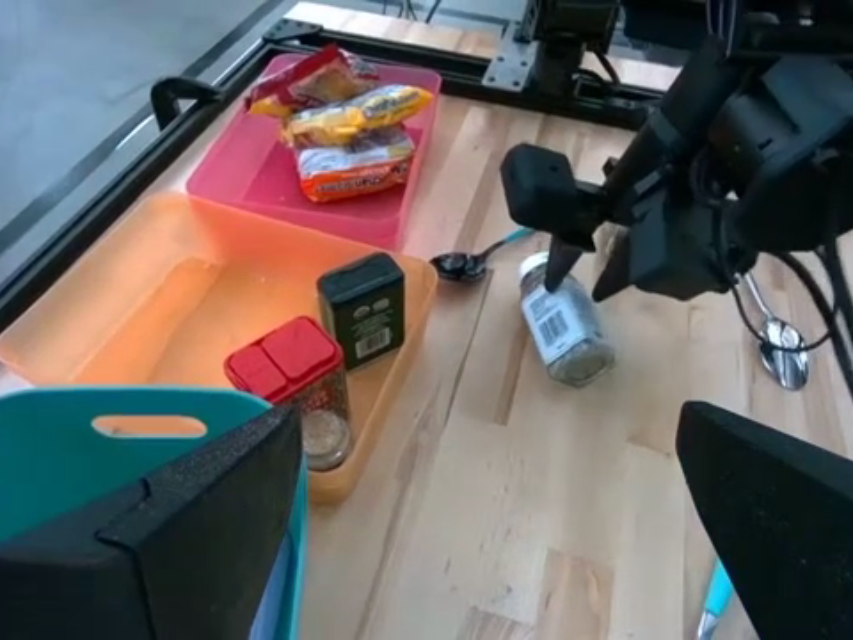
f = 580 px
Q: Which way, left or right in the camera's view, would the teal handle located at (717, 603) move if kicked on the side turned toward the jar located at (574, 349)?
A: Right.
Q: If a cover slid in from the right edge of the image, would the teal handle be hidden after or before the jar?
A: Before.
